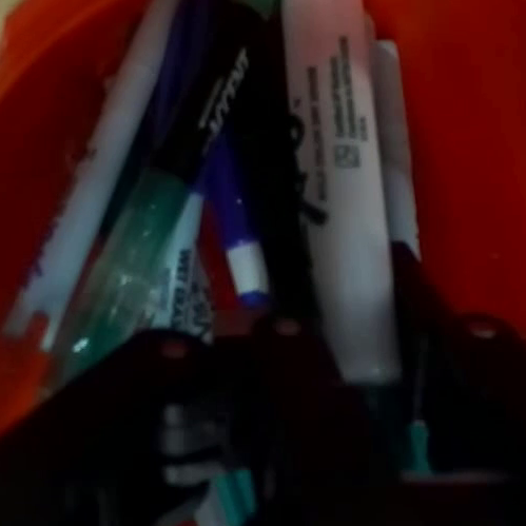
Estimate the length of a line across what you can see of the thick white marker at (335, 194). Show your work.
Physical size ≈ 1.6 cm
Endpoints: (302, 197), (383, 190)
Apparent size = sqrt((383 - 302)^2 + (197 - 190)^2) = 81 px
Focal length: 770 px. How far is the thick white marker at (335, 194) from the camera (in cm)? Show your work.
Depth = focal length * physical size / apparent size = 770 * 1.6 / 81 = 15.2 cm
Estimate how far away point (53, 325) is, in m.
0.15
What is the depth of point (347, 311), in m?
0.14
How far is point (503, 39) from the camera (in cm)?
16.1
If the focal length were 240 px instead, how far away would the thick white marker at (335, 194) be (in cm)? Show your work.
Depth = focal length * physical size / apparent size = 240 * 1.6 / 81 = 4.7 cm
